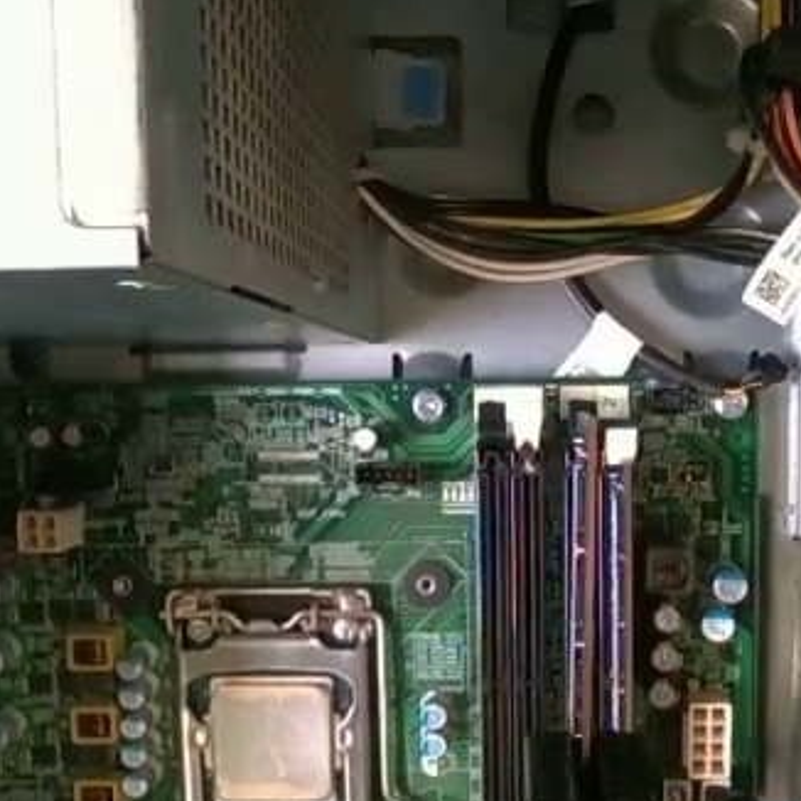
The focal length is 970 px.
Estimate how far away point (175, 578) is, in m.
0.238
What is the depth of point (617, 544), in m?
0.223
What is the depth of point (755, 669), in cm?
24.8
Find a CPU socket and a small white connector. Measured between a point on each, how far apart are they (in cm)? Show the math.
CPU socket: pixel (278, 664), depth: about 23.5 cm
Small white connector: pixel (50, 529), depth: about 22.9 cm
Offset across the image: about 6.3 cm
Depth offset = 23.5 - 22.9 = 0.6 cm
Distance = sqrt(offset across the image^2 + depth offset^2) = sqrt(6.3^2 + 0.6^2) = 6.3 cm
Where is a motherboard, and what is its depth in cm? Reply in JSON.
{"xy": [89, 652], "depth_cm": 23.3}
